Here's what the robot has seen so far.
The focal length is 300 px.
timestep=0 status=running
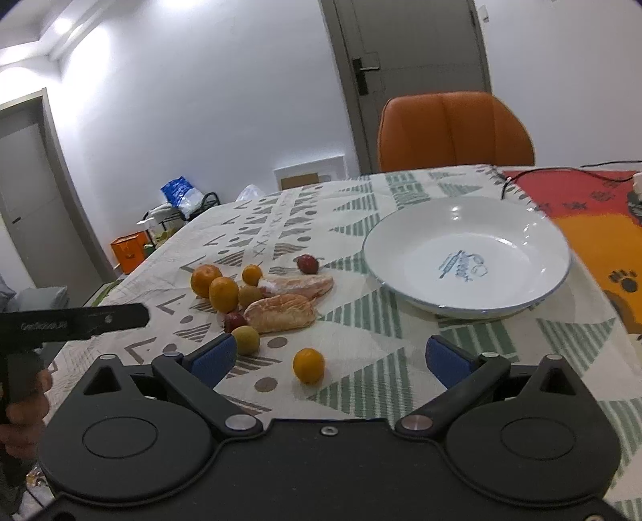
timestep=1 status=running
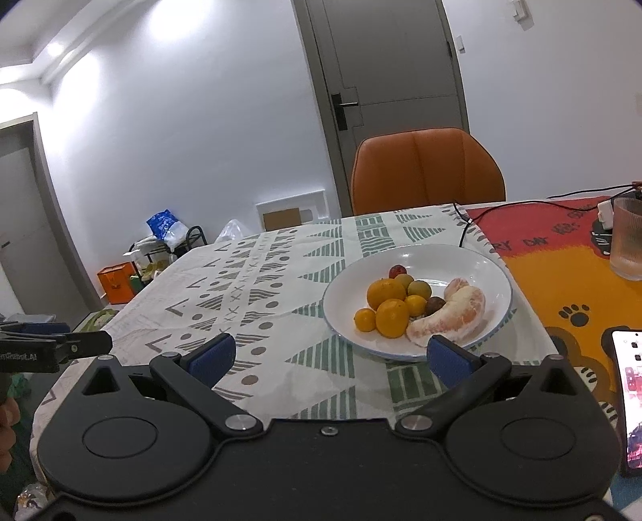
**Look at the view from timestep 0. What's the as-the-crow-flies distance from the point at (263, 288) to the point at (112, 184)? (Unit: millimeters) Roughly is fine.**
2552

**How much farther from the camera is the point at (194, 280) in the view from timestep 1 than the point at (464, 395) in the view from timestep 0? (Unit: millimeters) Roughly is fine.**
478

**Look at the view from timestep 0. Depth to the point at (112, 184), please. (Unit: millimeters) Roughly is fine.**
1998

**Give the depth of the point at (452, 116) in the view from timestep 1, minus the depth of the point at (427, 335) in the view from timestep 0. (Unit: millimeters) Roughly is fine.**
1303

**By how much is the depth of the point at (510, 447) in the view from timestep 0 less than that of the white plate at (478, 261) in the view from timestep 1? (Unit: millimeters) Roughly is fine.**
287

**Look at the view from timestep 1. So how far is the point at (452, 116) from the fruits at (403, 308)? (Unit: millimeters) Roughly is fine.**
1691

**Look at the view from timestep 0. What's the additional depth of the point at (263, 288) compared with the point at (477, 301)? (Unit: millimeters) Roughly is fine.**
77

